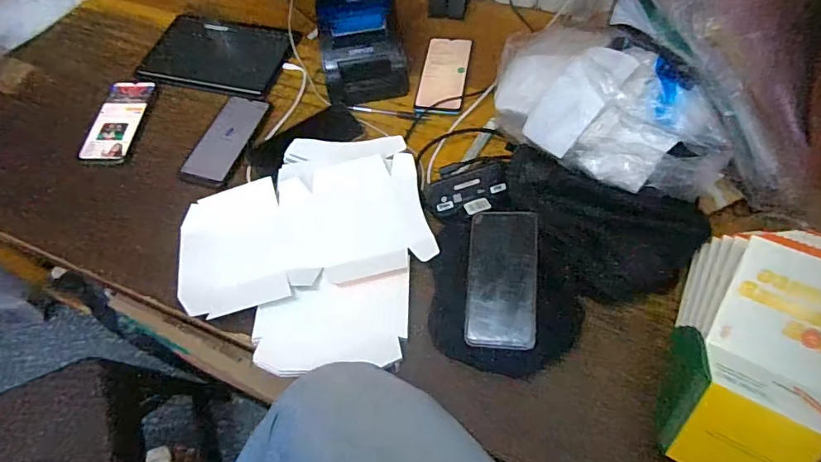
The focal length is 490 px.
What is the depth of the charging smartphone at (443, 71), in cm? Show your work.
Edges: (449, 39), (436, 112)
True span across the view ≈ 12.0 cm
Span in the image = √((449 - 436)² + (112 - 39)²) = 74 px
Distance = focal length × true span / span in the image = 490 × 12.0 / 74 = 79.5 cm
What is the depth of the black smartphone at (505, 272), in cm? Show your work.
Edges: (504, 211), (501, 349)
True span across the view ≈ 16.1 cm
Span in the image = √((504 - 501)² + (349 - 211)²) = 138 px
Distance = focal length × true span / span in the image = 490 × 16.1 / 138 = 57.2 cm
